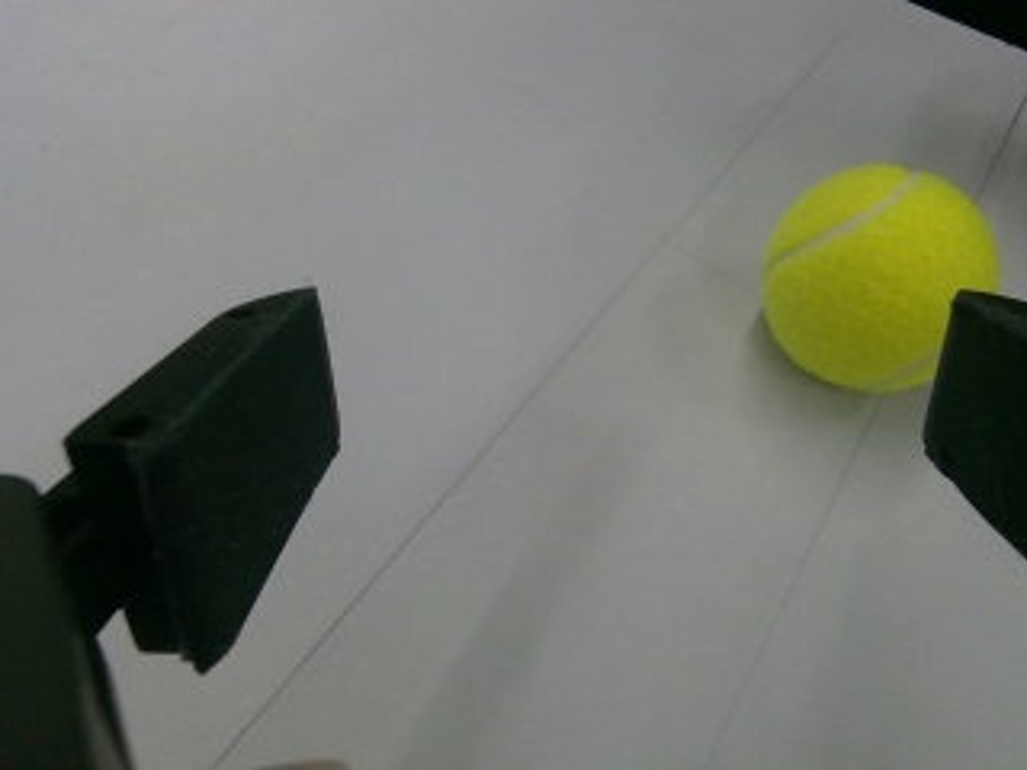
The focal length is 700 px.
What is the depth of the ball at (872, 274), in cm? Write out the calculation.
Actual size ~ 6.6 cm
Edges: (804, 370), (942, 177)
Size in pixels = sqrt((942 - 804)**2 + (370 - 177)**2) = 237 px
Depth = focal length * actual size / size in pixels = 700 * 6.6 / 237 = 19.5 cm
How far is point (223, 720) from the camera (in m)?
0.15
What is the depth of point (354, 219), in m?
0.24
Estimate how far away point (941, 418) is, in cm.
9.5
